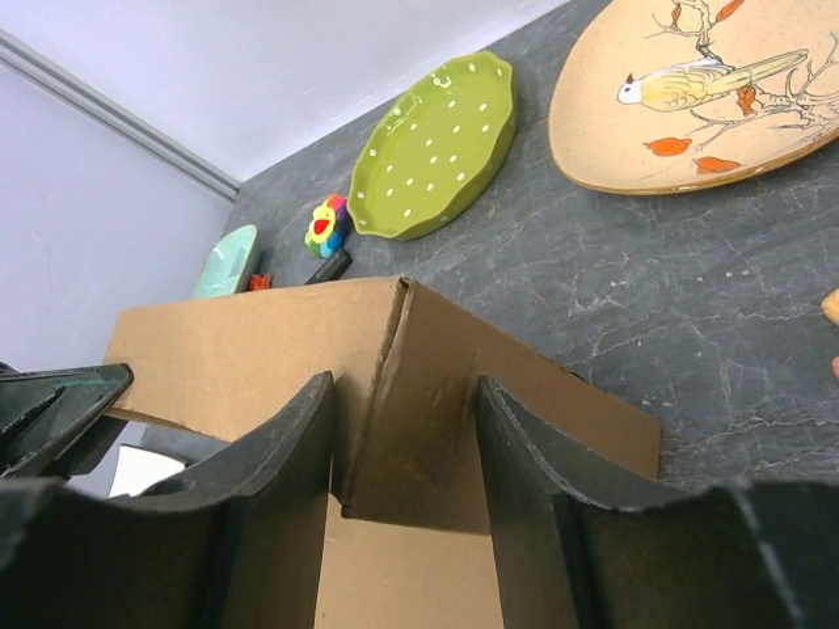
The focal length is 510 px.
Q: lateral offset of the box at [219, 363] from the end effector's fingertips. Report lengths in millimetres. 76 millimetres to the left.
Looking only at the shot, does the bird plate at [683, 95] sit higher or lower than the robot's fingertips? Higher.
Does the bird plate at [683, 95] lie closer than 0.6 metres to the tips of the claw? Yep.
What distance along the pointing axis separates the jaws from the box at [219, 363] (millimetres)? ~36 millimetres.
